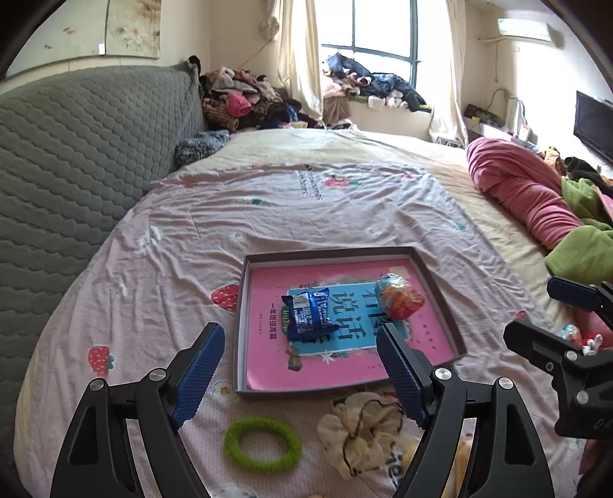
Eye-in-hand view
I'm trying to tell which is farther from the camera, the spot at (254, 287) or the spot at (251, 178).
spot at (251, 178)

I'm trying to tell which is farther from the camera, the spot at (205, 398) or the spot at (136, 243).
spot at (136, 243)

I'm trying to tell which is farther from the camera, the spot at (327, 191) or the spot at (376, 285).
spot at (327, 191)

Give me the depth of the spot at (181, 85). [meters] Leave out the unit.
0.939

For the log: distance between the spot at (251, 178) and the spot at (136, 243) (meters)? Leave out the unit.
0.380

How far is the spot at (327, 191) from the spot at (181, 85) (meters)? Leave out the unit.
1.177

